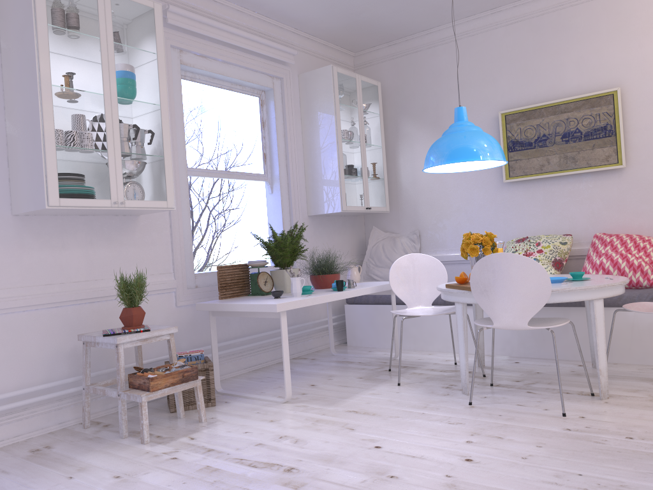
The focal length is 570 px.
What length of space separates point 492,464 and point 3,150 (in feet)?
9.76

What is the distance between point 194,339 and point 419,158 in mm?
2827

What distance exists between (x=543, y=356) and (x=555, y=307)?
39cm

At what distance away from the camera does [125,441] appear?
2944mm

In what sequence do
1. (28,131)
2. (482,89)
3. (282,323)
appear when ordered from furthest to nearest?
(482,89), (282,323), (28,131)

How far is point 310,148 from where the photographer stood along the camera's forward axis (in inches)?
204

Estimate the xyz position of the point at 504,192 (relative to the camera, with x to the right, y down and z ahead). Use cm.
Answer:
(160, -47, 507)

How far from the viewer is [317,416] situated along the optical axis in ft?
10.3

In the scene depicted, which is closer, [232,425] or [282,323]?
[232,425]

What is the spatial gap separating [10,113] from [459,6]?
3.65 meters

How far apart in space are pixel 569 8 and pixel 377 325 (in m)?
3.12

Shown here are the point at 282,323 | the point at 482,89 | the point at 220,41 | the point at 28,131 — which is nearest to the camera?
the point at 28,131

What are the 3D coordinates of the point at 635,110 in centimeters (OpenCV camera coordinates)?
(242, -105, 442)

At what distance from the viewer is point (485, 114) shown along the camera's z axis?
515cm

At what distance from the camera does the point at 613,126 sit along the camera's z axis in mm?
4461

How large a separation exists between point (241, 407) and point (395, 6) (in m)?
3.48

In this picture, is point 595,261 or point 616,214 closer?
point 595,261

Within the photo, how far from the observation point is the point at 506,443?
8.36ft

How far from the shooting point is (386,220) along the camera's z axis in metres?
5.83

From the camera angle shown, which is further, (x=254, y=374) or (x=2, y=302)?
(x=254, y=374)

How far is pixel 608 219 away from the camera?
4568mm

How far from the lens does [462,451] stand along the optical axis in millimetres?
2485

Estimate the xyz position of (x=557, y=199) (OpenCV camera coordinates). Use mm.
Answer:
(1963, -387, 4803)
